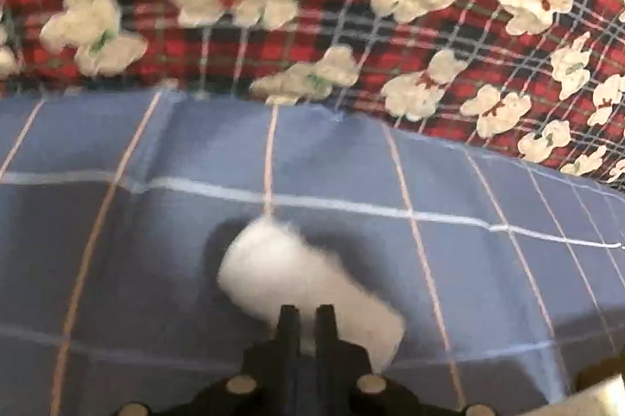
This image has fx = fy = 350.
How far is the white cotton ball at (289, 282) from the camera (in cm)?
14.2
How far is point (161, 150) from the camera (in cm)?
19.3
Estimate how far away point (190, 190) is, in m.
0.181
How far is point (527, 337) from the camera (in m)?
0.178
